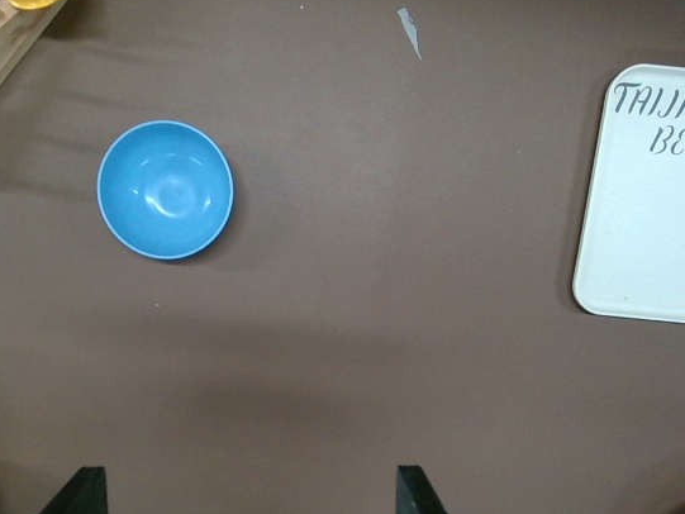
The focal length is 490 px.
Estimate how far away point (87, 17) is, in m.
0.51
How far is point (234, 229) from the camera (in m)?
0.54
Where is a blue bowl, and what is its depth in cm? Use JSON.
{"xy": [166, 193], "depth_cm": 52.0}
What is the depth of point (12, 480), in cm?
57.7
